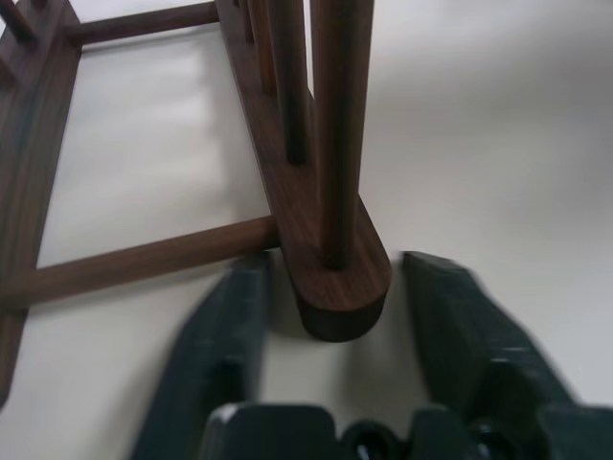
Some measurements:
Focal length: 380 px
**Question:** With the spot at pixel (466, 306) as zero, what's the depth of the spot at pixel (221, 114)? Answer in a sentence.
**Answer:** The spot at pixel (221, 114) is farther from the camera than the spot at pixel (466, 306) by 0.081 metres.

**Question:** What's the distance to the spot at pixel (294, 318) from the camera position? Answer in a sentence.
**Answer:** The z-distance from the camera to the spot at pixel (294, 318) is 0.101 metres.

**Question:** How far is the spot at pixel (221, 114) from the spot at pixel (262, 348)? Answer in a sentence.
**Answer:** The distance from the spot at pixel (221, 114) to the spot at pixel (262, 348) is 0.105 metres.

**Question:** Which one is more distant from the lens: the spot at pixel (76, 103) or the spot at pixel (216, 130)? Answer in a sentence.
**Answer:** Between the spot at pixel (76, 103) and the spot at pixel (216, 130), the greater distance from the camera belongs to the spot at pixel (76, 103).

**Question:** In three-dimensional space, how far apart are the spot at pixel (466, 306) and the spot at pixel (294, 318)? Answer in a sentence.
**Answer:** The segment joining the spot at pixel (466, 306) and the spot at pixel (294, 318) has a length of 0.044 metres.

**Question:** Depth reading at the spot at pixel (262, 348)? Answer in a sentence.
**Answer:** The estimated depth of the spot at pixel (262, 348) from the camera is 0.092 metres.

